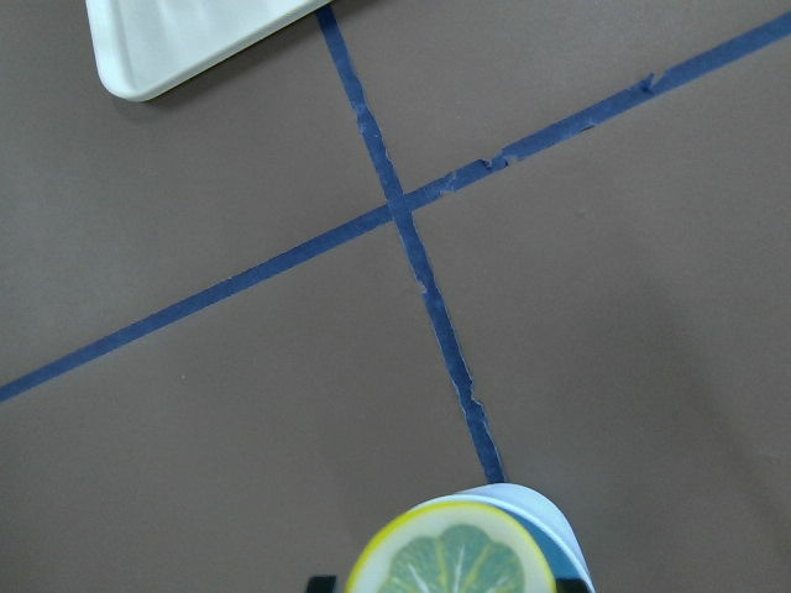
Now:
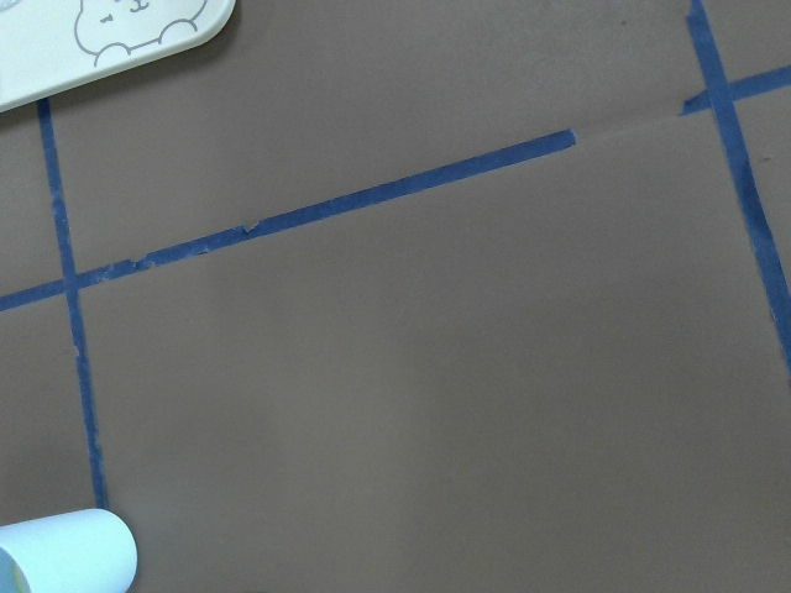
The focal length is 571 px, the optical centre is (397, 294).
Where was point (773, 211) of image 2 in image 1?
out of view
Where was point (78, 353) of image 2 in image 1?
[425, 290]
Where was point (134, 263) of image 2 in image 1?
[489, 163]
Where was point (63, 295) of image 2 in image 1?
[392, 223]
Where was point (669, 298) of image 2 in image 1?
out of view
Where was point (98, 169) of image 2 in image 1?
[413, 67]
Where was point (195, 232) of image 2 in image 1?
[570, 107]
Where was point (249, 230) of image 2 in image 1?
[651, 86]
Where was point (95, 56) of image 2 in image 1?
out of view
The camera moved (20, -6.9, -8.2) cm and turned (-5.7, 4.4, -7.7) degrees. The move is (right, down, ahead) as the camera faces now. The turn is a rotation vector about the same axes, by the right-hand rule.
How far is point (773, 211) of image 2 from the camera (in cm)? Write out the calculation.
In image 1: out of view, so can't triangulate
Depth by eye ≈ 27.8 cm
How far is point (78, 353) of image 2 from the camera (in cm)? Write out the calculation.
In image 1: (425, 290)
Lens distortion: small
Corrected for the turn = (425, 290) rotated by (5.7, -4.4, 7.7) degrees = (385, 234)
Parallax in x = 385 - 78 = 307 px
Pixels from centre = 385 - 397 = -12 px
Depth = (focal length * move right - pixels from centre * move ahead) / parallax = (571 * 20 - (-12) * (-8.2)) / 307 = (11420 - 98.4) / 307 = 11321.6 / 307 = 36.9 cm
